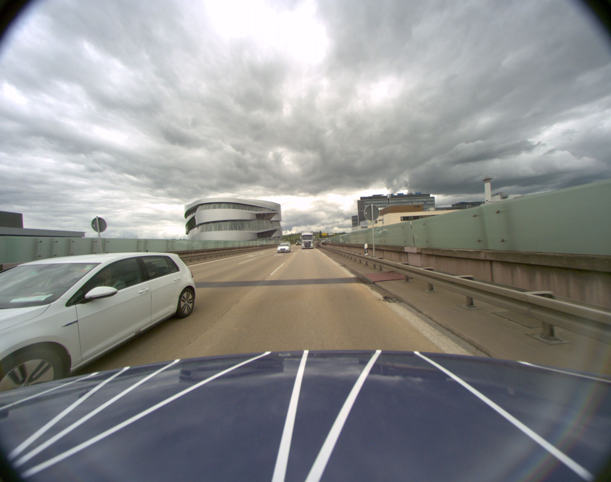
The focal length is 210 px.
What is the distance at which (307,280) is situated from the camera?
9.23 metres

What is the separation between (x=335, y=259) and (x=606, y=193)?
572 inches

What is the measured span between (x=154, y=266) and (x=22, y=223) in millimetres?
90661

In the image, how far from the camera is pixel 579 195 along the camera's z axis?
3.04 m

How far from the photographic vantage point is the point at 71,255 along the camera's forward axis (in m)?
10.1

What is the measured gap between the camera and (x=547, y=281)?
11.8ft

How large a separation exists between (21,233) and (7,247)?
2779 inches

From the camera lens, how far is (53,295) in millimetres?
3516

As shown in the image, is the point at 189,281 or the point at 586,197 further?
the point at 189,281

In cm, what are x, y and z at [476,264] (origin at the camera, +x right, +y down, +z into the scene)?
(390, 48, 492)

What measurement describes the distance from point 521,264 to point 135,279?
665 centimetres

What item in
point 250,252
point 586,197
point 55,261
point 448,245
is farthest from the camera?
point 250,252

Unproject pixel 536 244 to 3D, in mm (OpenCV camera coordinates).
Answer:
(4025, 12, 3754)

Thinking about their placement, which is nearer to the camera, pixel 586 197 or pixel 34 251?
pixel 586 197

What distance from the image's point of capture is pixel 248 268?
1422cm

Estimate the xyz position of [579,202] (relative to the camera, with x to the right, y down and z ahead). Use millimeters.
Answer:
(3945, -587, 3105)

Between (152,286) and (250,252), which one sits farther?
(250,252)

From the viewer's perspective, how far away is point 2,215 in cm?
5341

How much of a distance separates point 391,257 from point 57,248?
1520 cm

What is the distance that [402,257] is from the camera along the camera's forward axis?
9.18 meters

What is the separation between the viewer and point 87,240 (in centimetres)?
1086

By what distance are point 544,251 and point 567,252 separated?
0.98ft

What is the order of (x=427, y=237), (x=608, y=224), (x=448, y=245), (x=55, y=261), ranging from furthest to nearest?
(x=55, y=261), (x=427, y=237), (x=448, y=245), (x=608, y=224)
